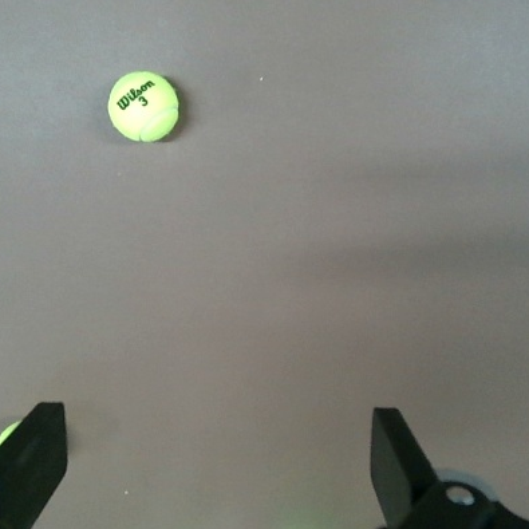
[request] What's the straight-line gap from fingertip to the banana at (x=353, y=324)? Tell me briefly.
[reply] This photo doesn't show any banana.
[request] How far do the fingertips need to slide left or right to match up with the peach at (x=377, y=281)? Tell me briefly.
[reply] I can't tell, because I don't see any peach.
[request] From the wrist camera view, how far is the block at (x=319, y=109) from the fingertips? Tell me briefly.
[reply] I can't find the block in this picture.
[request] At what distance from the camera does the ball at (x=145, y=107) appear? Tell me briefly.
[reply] I'd say 49.5 centimetres.
